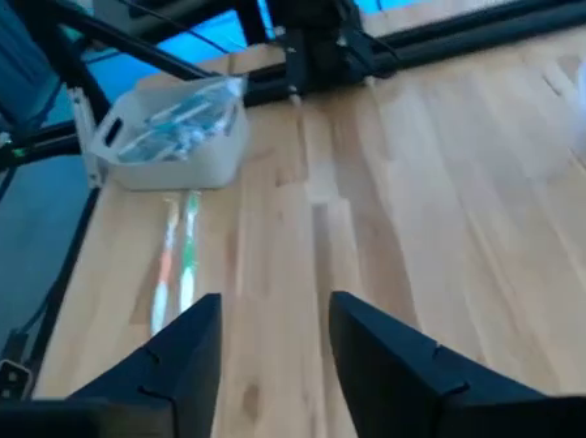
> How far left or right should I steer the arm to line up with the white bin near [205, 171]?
5.8 centimeters left
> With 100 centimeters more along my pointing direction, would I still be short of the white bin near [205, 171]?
No
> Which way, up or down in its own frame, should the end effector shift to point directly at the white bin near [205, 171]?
Down
